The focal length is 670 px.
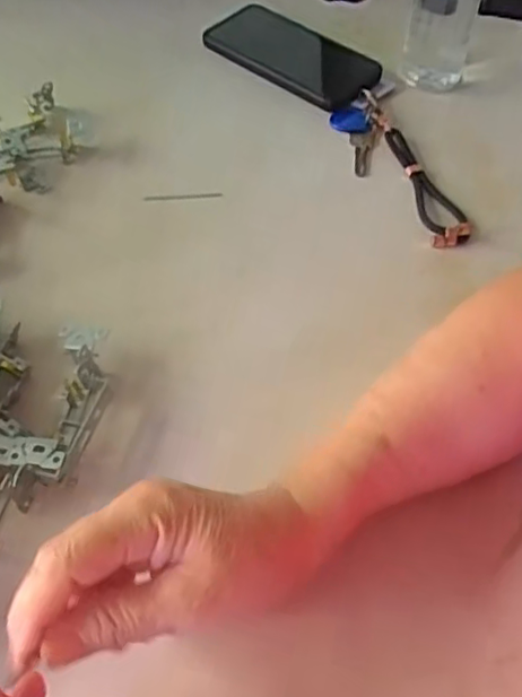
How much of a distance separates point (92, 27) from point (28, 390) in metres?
0.410

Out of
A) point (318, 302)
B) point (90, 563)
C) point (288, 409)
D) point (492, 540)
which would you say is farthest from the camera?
point (318, 302)

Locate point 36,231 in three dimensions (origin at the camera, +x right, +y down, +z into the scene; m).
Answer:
(-0.174, -0.089, 0.538)

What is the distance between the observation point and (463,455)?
14.48 inches

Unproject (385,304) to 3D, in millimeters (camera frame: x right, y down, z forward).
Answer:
(92, -31, 500)

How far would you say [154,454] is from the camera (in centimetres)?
41.5

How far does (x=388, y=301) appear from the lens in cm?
50.1

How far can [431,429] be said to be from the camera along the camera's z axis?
353mm

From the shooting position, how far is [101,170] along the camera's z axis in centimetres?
57.6

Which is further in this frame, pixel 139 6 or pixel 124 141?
pixel 139 6

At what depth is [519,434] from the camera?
382 millimetres

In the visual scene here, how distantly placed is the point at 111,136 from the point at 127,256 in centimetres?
12.4

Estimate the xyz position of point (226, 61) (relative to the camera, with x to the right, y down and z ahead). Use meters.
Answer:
(-0.033, -0.273, 0.679)

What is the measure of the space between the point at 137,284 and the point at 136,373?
8.3cm

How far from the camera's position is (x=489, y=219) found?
55.1 centimetres

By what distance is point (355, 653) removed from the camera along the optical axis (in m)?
0.340

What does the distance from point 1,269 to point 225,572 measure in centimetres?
31.9

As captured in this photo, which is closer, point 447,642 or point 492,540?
point 447,642

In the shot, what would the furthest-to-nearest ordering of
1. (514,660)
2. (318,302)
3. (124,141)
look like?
1. (124,141)
2. (318,302)
3. (514,660)

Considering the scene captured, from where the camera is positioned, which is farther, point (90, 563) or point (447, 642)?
point (447, 642)

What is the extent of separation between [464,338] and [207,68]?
0.433 metres

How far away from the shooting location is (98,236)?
535 millimetres

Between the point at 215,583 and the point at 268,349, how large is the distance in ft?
0.713
